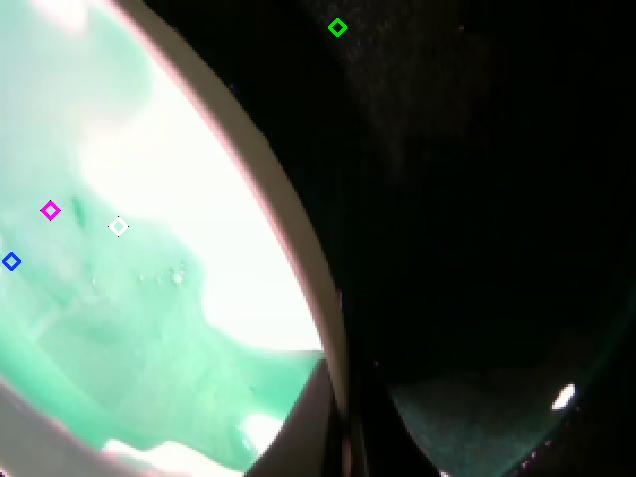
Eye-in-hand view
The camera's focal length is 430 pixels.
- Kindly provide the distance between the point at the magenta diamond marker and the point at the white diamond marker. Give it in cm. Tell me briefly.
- 2.8 centimetres
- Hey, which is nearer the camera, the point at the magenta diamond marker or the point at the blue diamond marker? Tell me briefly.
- The point at the magenta diamond marker.
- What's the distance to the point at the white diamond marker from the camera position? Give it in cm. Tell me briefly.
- 11.7 centimetres or so.
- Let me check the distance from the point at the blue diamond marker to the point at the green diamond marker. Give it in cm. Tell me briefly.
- Roughly 14.0 centimetres.
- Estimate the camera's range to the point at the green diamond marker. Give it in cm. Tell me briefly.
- Its depth is about 7.4 centimetres.
